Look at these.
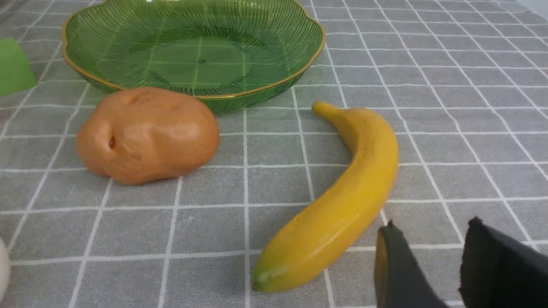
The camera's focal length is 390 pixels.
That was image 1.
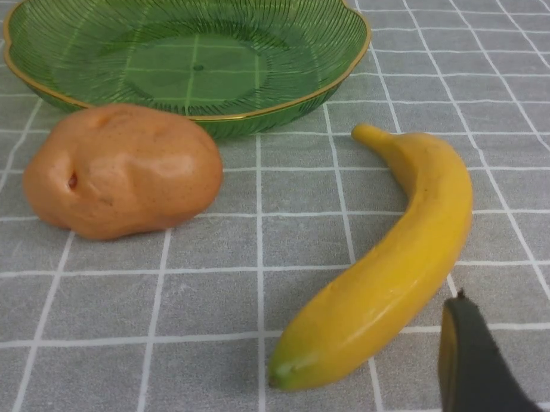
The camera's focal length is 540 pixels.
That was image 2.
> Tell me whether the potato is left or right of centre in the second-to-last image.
Left.
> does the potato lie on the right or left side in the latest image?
Left.
